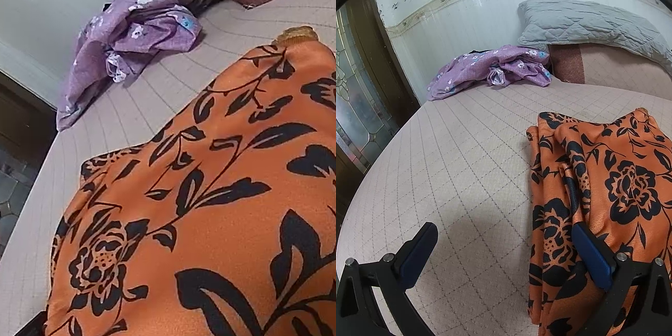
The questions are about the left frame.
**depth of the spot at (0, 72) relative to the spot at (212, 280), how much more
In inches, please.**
40.3

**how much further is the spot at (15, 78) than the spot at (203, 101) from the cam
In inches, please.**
36.0

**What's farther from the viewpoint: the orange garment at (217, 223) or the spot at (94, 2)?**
spot at (94, 2)

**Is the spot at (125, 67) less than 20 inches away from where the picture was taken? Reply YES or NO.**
NO

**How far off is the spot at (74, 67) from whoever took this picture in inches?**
25.9

